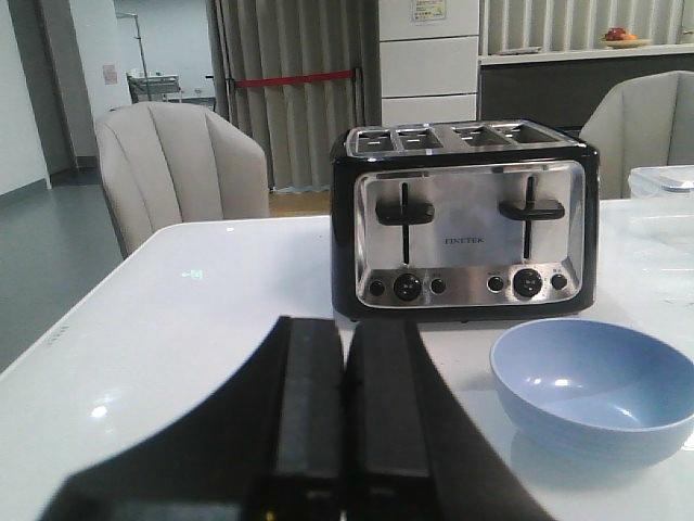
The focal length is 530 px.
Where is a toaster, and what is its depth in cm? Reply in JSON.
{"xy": [466, 223], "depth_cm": 50.5}
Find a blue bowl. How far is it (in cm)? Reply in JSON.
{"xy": [593, 384], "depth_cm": 41.3}
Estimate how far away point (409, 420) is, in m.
0.081
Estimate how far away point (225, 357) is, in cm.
50.8
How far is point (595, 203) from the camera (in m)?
0.497
